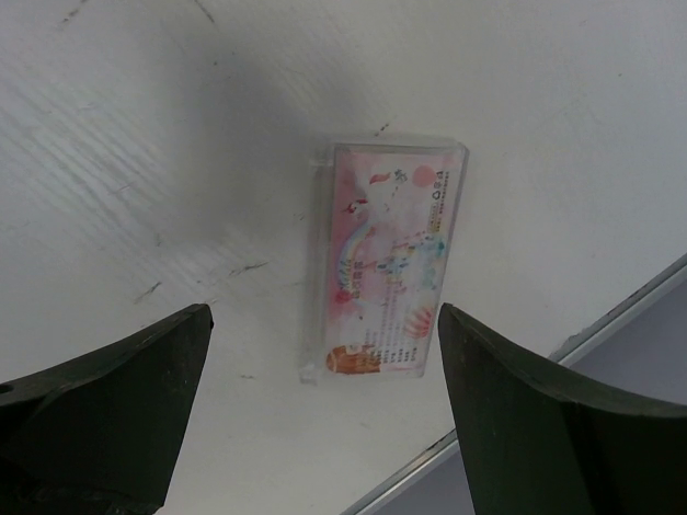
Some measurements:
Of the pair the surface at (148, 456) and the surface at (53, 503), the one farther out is the surface at (148, 456).
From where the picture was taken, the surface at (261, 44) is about 14.9 centimeters away.
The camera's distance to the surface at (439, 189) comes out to 17.4 centimeters.
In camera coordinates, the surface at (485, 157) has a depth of 18.6 centimeters.
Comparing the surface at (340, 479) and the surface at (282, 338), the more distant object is the surface at (340, 479).
